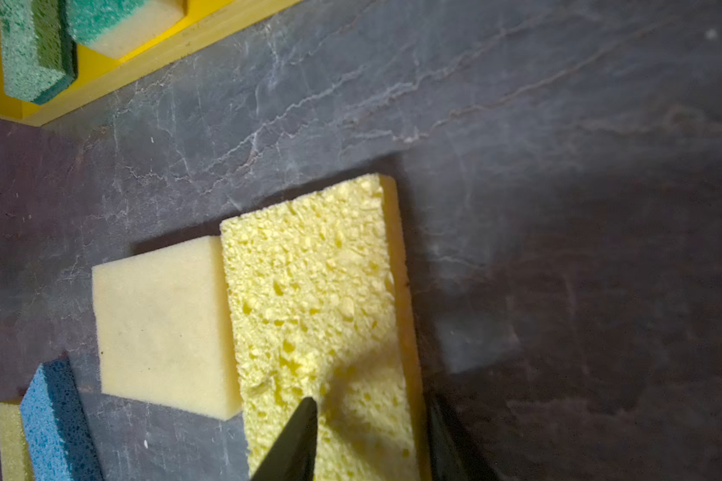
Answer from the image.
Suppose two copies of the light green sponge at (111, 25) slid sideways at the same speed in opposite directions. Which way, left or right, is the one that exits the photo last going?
right
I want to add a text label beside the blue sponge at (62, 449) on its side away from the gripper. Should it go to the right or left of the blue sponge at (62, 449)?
left
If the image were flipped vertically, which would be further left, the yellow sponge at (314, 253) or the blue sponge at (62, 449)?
the blue sponge
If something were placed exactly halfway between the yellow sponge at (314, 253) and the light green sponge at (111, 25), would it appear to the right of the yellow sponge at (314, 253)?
no
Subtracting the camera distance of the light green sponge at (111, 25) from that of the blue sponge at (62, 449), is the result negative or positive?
positive
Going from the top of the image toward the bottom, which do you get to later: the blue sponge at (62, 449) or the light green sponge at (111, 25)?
the blue sponge
